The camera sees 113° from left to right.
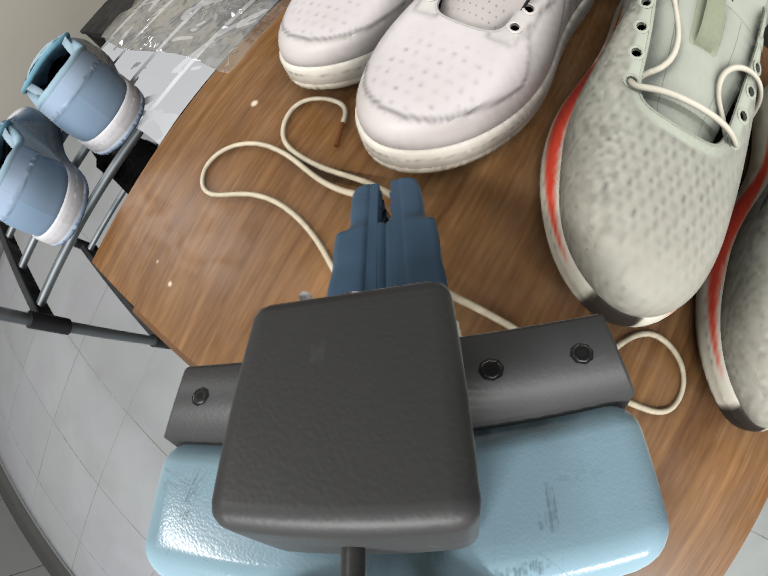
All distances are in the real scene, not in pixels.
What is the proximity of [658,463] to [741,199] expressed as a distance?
171mm

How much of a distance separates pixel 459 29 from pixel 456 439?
0.214 m

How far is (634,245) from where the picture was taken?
0.448 feet

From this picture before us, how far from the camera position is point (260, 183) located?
0.822 feet

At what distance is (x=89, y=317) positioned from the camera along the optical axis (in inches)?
50.96

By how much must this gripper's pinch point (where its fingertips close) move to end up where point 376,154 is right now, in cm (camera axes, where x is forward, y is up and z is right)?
(5.4, 4.3, -0.7)

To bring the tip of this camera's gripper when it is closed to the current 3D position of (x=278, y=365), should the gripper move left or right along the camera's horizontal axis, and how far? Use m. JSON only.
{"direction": "left", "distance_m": 0.017}

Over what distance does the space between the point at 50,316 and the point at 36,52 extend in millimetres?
2196

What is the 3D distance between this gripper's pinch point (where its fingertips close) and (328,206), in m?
0.092

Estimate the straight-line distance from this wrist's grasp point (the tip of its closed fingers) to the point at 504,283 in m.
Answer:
0.088

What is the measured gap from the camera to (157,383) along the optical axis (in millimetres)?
1173

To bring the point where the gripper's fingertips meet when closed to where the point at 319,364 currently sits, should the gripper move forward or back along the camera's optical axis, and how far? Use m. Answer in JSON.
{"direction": "back", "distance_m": 0.106}

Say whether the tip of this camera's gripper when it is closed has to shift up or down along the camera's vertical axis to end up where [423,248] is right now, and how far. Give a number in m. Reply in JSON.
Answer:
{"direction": "down", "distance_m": 0.020}

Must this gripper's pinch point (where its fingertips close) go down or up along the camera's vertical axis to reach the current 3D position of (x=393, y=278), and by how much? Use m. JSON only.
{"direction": "down", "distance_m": 0.029}

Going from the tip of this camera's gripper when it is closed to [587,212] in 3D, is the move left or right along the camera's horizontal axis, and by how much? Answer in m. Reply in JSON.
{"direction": "right", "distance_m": 0.085}

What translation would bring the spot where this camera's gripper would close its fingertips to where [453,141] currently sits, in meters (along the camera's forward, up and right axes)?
(0.041, 0.047, 0.034)

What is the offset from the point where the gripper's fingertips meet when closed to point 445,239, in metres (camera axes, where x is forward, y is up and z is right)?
(0.065, -0.004, 0.032)

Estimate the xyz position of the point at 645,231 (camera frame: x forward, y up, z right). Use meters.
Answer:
(0.136, 0.023, 0.109)

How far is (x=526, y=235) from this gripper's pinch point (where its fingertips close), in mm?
97

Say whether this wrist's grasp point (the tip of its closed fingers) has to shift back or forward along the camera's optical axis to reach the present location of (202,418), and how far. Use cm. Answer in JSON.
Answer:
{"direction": "back", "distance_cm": 8.3}
